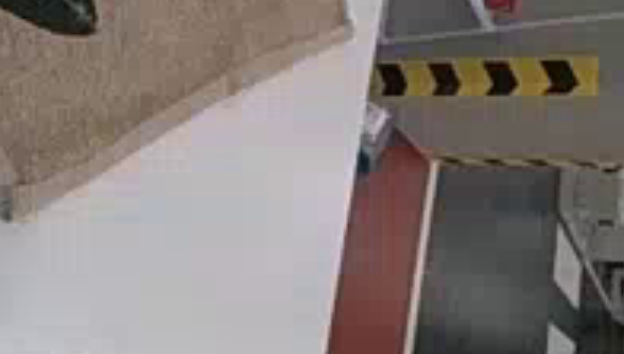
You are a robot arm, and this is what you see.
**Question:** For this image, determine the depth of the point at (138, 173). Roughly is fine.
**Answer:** From the lens, the point at (138, 173) is about 0.3 m away.

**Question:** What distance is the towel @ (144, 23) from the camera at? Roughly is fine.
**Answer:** The towel @ (144, 23) has a depth from the camera of 0.3 m.

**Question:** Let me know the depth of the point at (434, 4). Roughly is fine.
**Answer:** The distance between the lens and the point at (434, 4) is 2.4 m.

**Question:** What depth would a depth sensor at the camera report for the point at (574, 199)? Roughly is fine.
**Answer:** As far as I can tell, the point at (574, 199) is 6.6 m from the camera.

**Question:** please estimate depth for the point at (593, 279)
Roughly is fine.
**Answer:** The distance between the lens and the point at (593, 279) is 9.1 m.

